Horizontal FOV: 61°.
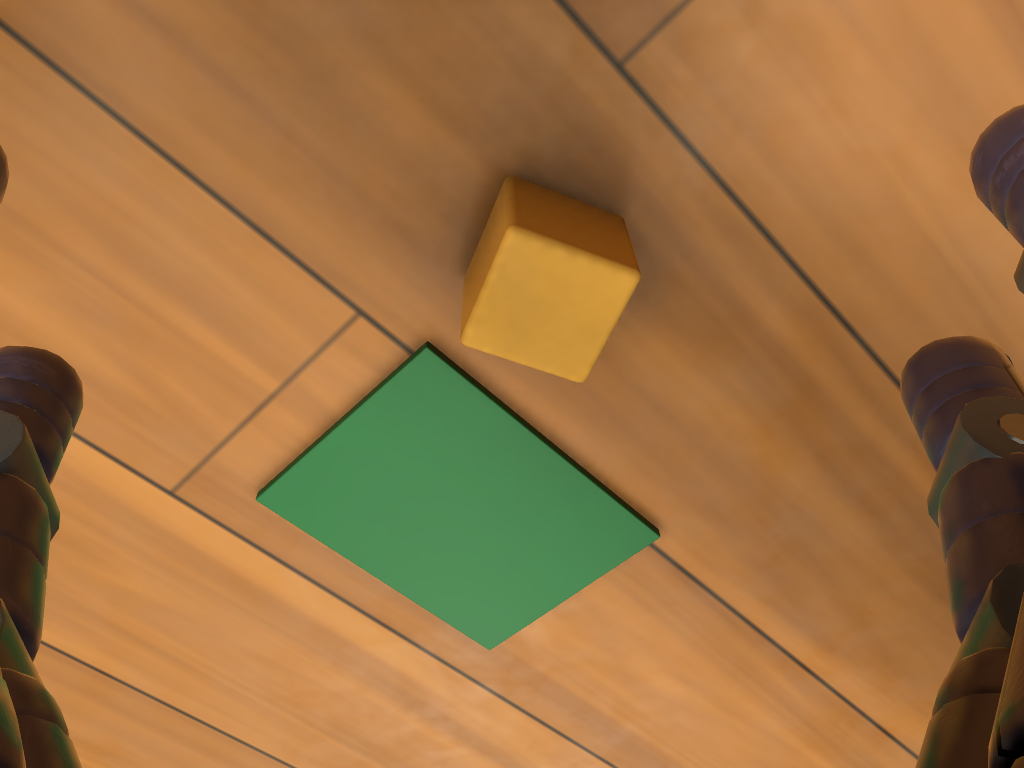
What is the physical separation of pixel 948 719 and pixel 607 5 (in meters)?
0.256

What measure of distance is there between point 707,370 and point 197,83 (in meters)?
0.232

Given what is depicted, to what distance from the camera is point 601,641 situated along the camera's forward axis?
477 mm

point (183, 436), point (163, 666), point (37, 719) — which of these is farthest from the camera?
point (163, 666)

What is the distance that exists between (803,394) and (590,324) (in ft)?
0.435

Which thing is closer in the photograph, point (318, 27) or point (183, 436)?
point (318, 27)

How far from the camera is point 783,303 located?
1.179ft

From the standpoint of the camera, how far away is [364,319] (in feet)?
1.181

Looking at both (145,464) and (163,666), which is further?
(163,666)

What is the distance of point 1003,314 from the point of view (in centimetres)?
36.4

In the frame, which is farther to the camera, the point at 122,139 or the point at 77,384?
the point at 122,139

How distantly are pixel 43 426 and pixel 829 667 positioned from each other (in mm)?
461

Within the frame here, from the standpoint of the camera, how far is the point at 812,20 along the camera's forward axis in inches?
11.69

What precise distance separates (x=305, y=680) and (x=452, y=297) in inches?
10.35

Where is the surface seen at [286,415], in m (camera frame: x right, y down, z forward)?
(-0.101, 0.014, 0.387)

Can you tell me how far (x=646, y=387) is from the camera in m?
0.382

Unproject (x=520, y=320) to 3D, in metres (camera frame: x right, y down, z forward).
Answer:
(0.003, -0.022, 0.304)

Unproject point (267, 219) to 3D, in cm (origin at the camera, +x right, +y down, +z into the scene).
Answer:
(-9.5, -6.4, 33.4)

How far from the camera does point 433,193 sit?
330mm

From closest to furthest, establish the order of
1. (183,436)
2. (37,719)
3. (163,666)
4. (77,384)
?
(37,719), (77,384), (183,436), (163,666)

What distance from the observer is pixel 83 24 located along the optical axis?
11.55 inches

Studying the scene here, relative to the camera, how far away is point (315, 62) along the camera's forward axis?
30.2 centimetres

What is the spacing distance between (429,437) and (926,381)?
25.7 centimetres
